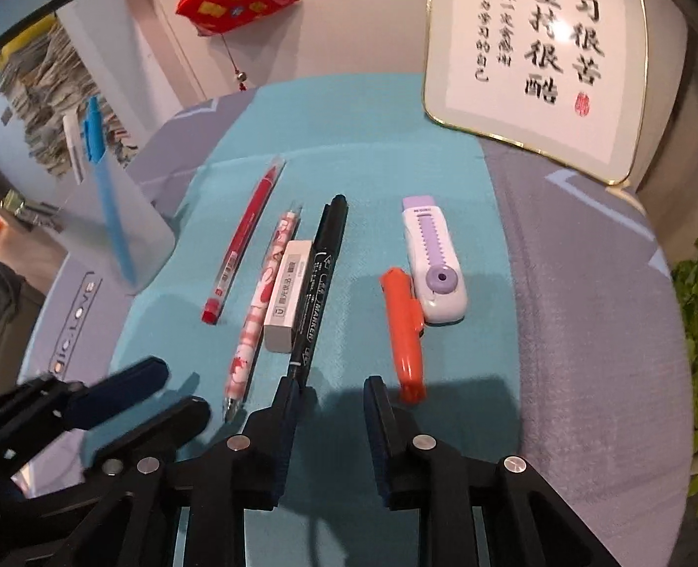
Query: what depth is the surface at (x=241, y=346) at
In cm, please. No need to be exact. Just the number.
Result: 14
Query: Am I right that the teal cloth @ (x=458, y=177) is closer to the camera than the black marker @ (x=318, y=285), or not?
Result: nope
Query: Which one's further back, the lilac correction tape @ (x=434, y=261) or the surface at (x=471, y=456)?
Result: lilac correction tape @ (x=434, y=261)
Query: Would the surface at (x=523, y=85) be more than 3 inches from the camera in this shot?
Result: yep
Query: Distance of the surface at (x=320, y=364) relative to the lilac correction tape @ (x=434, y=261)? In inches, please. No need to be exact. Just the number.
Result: 3
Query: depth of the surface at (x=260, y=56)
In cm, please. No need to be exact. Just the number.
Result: 47
